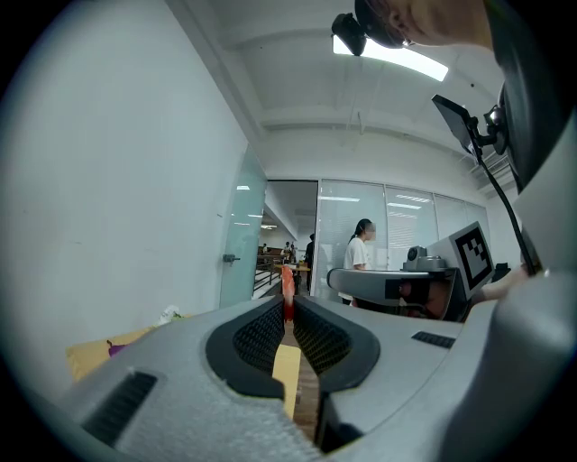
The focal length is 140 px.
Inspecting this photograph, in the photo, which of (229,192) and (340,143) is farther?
(340,143)

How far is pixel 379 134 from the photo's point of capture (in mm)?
2095

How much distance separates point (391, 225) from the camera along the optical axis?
1825mm

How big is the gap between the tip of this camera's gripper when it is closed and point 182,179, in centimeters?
109.2

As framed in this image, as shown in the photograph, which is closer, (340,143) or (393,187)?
(393,187)

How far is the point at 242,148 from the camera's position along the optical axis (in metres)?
1.503

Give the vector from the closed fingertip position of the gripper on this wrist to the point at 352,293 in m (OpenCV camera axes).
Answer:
(0.060, 0.015, 0.018)

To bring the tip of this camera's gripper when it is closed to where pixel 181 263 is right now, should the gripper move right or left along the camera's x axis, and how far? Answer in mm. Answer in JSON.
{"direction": "left", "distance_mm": 793}

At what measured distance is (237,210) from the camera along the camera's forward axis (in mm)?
1484

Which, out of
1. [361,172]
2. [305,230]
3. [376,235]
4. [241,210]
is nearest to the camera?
[241,210]

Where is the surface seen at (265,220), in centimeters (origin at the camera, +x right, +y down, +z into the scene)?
(-72.6, -26.2, 420.2)

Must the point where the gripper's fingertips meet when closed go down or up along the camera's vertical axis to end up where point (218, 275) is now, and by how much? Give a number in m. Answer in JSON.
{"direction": "down", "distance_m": 0.435}

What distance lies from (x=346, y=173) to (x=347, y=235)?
103.2 cm

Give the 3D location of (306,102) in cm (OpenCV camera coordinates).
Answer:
(30.0, -208.6, 175.1)

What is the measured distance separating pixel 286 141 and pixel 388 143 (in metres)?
2.005

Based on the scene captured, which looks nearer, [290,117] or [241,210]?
[241,210]

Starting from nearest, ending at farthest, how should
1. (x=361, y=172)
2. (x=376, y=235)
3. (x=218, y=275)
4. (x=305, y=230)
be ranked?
1. (x=218, y=275)
2. (x=376, y=235)
3. (x=361, y=172)
4. (x=305, y=230)

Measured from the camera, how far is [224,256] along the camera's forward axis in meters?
1.221

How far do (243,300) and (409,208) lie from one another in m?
2.932

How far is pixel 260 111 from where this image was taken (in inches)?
75.16

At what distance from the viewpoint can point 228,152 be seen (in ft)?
4.087

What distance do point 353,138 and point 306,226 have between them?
2.701 metres

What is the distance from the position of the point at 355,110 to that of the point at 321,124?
663mm

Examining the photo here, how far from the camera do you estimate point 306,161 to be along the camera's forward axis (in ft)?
7.285

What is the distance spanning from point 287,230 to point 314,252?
6.972 feet

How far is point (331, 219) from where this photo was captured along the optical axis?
201.2cm

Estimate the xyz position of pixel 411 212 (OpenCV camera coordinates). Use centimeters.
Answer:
(204.6, -27.5, 180.9)
